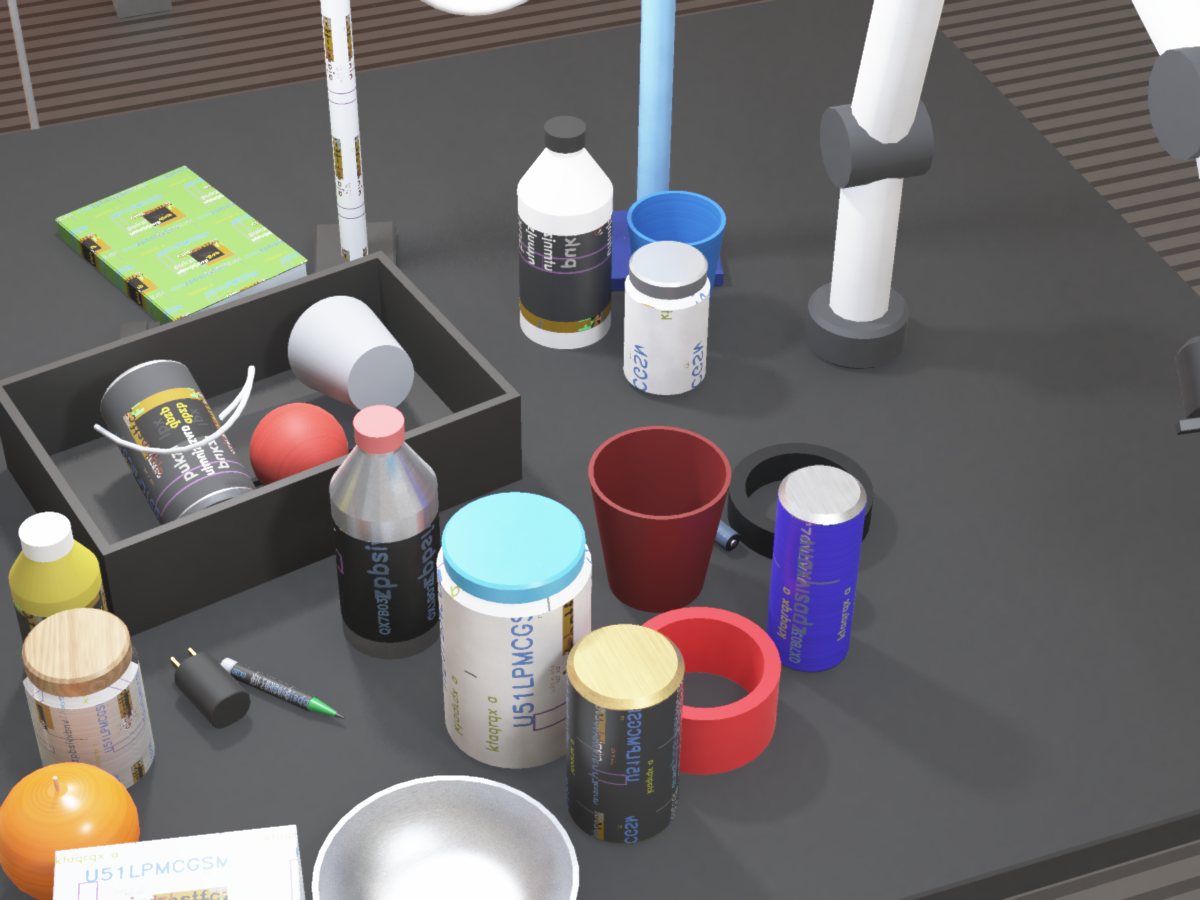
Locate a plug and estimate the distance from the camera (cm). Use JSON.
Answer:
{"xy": [211, 689], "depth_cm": 131.9}

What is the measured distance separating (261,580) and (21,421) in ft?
0.631

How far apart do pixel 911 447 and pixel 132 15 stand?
260.2 centimetres

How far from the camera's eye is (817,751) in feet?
4.325

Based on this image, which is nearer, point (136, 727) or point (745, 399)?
point (136, 727)

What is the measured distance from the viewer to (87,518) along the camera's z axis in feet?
4.469

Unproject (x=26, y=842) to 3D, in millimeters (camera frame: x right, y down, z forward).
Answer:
(-313, 214, 1182)

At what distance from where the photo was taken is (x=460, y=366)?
1.517 metres

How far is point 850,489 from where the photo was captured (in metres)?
1.300

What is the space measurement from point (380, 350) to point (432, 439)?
85 millimetres

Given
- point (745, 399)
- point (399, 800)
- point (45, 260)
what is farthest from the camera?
point (45, 260)

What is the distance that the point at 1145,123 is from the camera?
11.693 feet

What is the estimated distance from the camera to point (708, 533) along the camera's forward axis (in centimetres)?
137.0

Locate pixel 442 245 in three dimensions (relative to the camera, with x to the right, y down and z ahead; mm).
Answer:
(-126, -163, 1725)

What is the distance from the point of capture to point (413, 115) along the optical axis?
1875 millimetres

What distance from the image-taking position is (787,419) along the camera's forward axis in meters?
1.562

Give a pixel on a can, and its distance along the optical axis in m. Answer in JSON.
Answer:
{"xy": [171, 422], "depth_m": 1.421}

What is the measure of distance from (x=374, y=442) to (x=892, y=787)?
1.221 feet

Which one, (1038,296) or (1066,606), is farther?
(1038,296)
